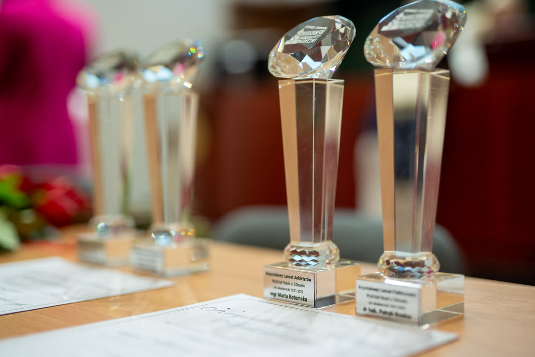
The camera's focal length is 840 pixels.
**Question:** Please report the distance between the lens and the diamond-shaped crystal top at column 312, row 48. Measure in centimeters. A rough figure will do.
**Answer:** It's 74 centimeters away.

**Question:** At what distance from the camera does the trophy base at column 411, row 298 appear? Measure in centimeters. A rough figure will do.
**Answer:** It's about 70 centimeters away.

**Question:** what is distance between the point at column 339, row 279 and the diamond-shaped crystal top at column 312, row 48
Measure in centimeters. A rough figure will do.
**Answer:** About 21 centimeters.

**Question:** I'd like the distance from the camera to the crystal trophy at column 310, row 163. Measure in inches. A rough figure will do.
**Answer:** Close to 30 inches.

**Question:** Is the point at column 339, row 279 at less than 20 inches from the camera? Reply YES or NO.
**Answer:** NO

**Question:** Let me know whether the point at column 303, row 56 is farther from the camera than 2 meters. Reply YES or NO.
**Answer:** NO

